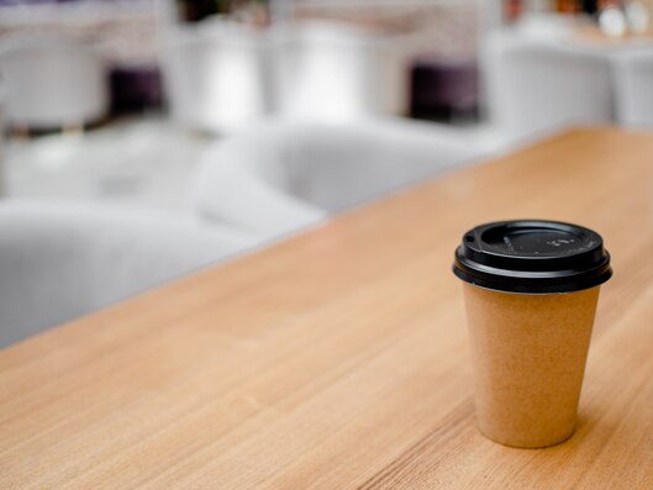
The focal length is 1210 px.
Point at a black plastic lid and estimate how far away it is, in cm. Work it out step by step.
Pixel: (532, 257)
Edges: (456, 256), (609, 259)
Size in the image = √((609 − 456)² + (259 − 256)²) = 153 px
Actual size ≈ 8.8 cm
Distance = focal length × actual size ÷ size in the image = 1210 × 8.8 ÷ 153 = 69.6 cm
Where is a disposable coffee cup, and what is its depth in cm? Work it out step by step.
Pixel: (530, 323)
Edges: (525, 447), (535, 220)
Size in the image = √((535 − 525)² + (447 − 220)²) = 227 px
Actual size ≈ 13.4 cm
Distance = focal length × actual size ÷ size in the image = 1210 × 13.4 ÷ 227 = 71.4 cm
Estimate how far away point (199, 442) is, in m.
0.749
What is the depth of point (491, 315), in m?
0.704
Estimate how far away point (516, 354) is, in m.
0.709
